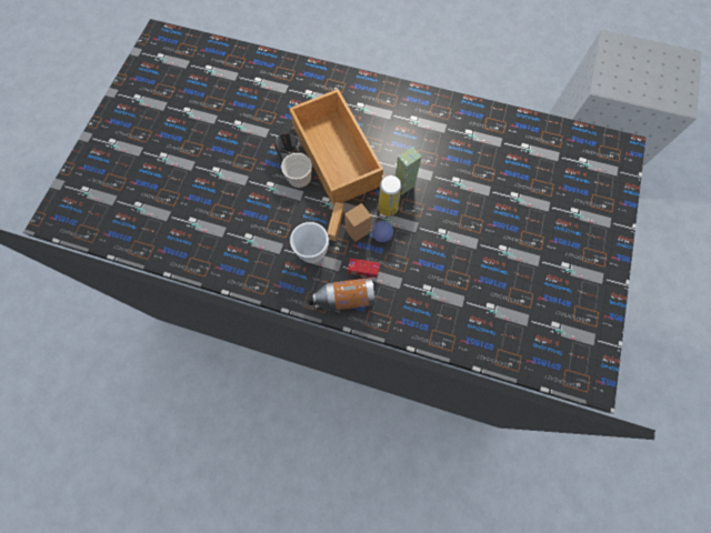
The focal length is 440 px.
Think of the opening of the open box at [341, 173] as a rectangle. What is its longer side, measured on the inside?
0.272 m

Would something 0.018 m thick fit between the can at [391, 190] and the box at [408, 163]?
yes

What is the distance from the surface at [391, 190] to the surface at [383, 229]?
0.106 m

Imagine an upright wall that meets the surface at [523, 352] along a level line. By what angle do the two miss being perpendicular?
0 deg

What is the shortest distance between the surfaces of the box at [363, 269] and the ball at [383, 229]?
0.061 m

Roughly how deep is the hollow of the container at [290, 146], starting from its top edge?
0.054 m

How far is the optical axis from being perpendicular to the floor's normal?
71 deg

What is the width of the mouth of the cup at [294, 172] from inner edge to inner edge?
0.076 m

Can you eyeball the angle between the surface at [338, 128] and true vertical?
90 deg

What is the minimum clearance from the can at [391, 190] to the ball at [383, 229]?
0.029 m

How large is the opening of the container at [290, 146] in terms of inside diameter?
0.064 m

